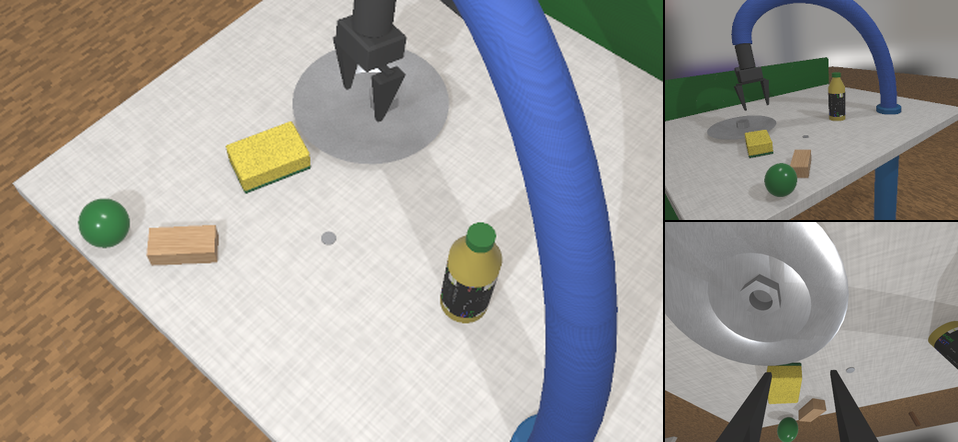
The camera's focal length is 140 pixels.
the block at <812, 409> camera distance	35.0 cm
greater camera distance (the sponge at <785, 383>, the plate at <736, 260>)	the sponge
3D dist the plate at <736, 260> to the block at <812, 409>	35.3 cm
